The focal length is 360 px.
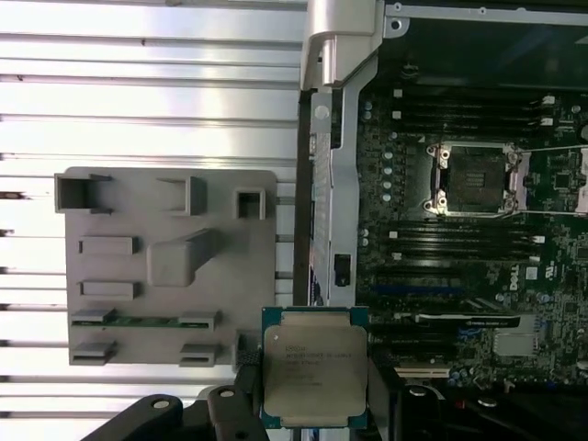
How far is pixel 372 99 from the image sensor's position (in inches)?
14.28

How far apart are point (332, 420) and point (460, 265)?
28.1 centimetres

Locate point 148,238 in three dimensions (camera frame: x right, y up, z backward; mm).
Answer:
(-151, -14, -376)

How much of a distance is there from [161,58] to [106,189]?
14.6cm

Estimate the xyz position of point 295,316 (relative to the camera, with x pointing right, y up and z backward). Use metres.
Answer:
(0.001, -0.037, -0.149)

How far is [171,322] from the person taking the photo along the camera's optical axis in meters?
0.368

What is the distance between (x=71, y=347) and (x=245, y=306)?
0.624 ft

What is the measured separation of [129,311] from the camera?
382 mm

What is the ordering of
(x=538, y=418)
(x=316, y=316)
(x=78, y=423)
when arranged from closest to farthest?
(x=538, y=418)
(x=316, y=316)
(x=78, y=423)

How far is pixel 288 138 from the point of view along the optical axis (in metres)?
0.378

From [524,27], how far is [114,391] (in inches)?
19.17

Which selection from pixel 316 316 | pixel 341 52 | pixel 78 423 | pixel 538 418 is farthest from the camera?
pixel 78 423

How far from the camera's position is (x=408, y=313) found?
0.318 m

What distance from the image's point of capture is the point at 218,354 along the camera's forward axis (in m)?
0.384

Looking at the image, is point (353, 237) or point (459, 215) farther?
point (459, 215)

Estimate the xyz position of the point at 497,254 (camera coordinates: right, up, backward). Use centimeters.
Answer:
(21.1, -3.0, -37.4)

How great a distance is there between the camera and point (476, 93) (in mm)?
361

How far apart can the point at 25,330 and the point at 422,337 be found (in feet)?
1.389

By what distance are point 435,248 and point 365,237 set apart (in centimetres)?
7.4

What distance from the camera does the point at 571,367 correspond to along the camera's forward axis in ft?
1.271

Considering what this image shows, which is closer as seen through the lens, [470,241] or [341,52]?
[341,52]

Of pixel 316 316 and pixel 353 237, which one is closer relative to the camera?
pixel 316 316

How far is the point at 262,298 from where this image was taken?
0.387 meters
